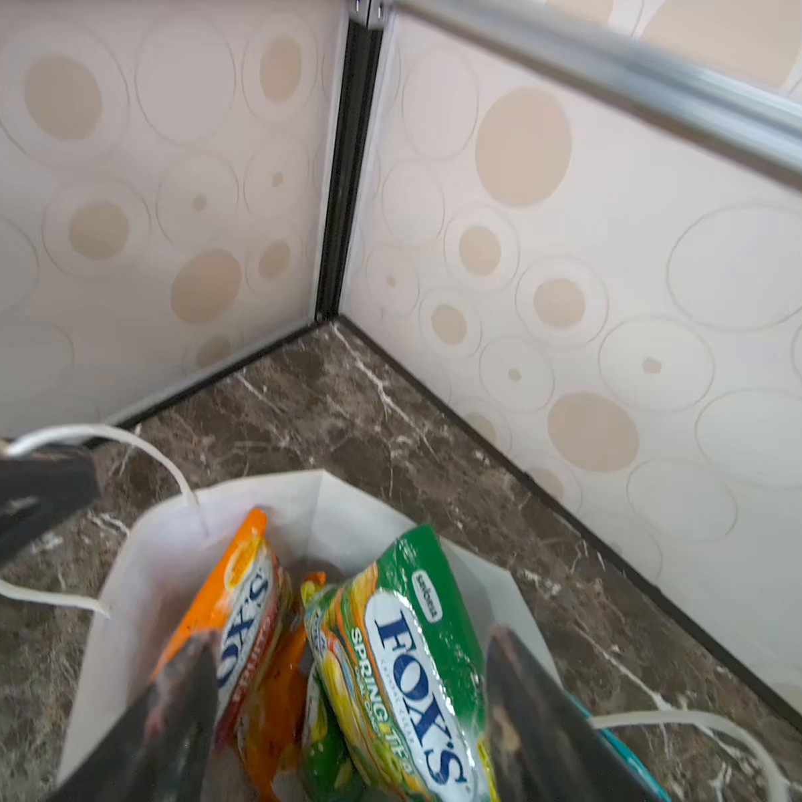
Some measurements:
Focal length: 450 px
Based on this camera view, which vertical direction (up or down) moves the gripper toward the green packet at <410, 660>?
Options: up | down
down
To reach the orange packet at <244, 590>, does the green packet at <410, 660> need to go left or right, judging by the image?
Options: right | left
left
